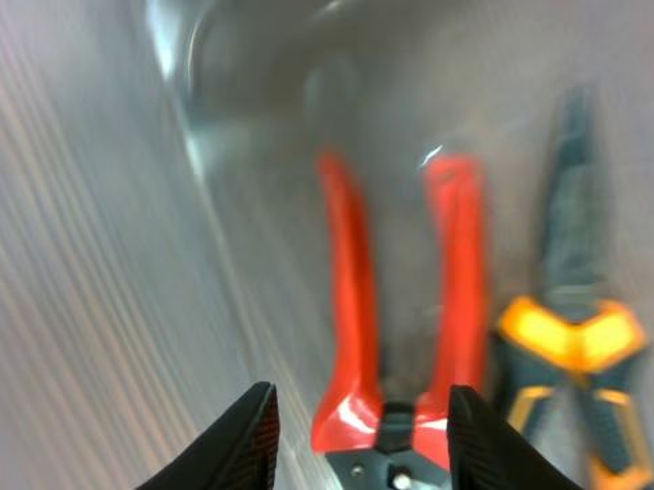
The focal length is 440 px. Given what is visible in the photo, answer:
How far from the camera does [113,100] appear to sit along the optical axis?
155 mm

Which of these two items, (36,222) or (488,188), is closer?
(488,188)

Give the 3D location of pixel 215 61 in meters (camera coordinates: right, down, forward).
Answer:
(-0.035, -0.059, 0.144)

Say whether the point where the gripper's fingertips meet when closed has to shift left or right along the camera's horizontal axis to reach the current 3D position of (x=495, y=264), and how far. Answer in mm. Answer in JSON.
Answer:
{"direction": "right", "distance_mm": 45}

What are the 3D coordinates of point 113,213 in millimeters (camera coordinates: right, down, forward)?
(-75, -11, 163)

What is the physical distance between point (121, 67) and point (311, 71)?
0.213 ft

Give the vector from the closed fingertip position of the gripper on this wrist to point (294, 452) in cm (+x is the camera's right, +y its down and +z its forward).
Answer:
(-1.9, 4.1, 6.8)

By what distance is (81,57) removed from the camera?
15.5cm

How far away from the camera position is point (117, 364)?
0.174 m

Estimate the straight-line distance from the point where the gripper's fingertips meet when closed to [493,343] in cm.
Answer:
5.4

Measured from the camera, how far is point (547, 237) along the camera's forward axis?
12.8 cm

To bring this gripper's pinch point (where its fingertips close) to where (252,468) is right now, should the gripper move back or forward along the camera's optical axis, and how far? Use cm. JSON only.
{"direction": "back", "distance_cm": 1.7}

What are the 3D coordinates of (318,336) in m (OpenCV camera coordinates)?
(-0.003, 0.031, 0.153)

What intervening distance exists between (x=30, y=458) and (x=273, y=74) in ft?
0.604

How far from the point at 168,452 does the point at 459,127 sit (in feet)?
0.526

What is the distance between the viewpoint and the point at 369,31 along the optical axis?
0.430 feet

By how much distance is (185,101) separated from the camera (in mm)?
149

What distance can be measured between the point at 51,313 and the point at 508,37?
0.614 ft

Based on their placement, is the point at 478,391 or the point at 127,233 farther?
the point at 127,233

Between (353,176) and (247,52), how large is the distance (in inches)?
2.03

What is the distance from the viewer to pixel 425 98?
0.131 m

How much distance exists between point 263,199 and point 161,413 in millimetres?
93

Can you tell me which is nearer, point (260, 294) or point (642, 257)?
point (642, 257)

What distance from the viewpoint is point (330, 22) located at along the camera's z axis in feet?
0.438

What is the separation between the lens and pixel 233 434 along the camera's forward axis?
0.232 ft
